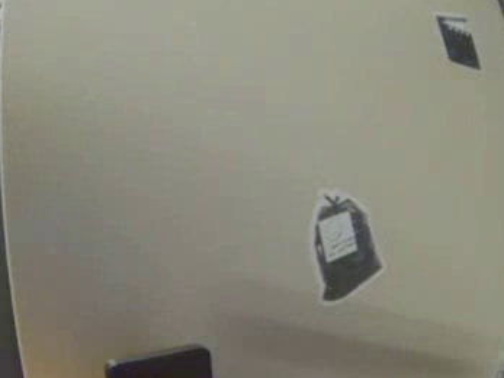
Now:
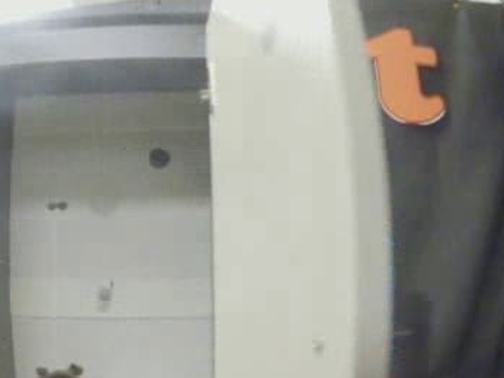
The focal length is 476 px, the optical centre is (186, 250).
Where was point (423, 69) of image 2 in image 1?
out of view
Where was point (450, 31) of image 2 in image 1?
out of view
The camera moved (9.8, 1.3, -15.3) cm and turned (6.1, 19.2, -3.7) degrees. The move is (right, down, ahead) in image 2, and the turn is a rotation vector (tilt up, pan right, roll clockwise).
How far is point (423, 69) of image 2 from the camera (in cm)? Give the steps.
Match in image 1: out of view, so can't triangulate
Estimated depth: about 84.9 cm
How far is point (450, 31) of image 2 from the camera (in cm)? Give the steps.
Match in image 1: out of view, so can't triangulate
Estimated depth: about 83.8 cm
